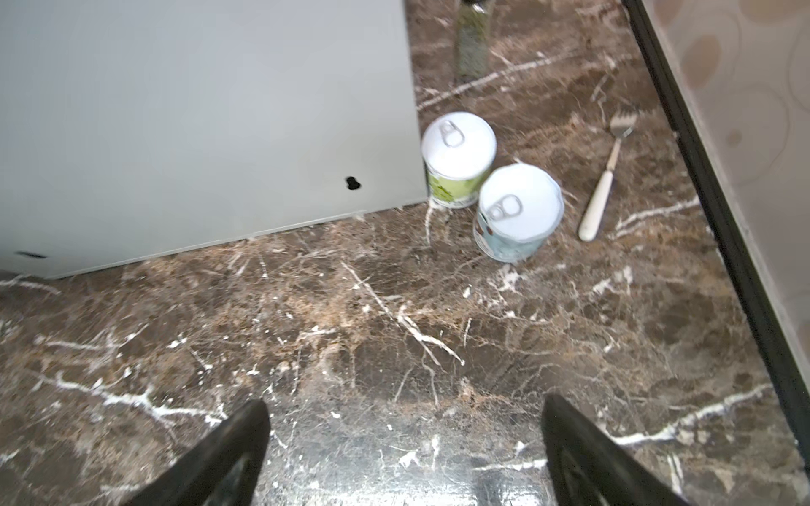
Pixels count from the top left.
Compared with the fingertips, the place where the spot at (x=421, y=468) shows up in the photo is lower.
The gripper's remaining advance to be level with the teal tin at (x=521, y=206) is 190 mm.
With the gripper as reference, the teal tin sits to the right.
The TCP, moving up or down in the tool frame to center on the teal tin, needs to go 3 mm up.
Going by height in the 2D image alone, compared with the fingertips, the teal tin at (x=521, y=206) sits higher.
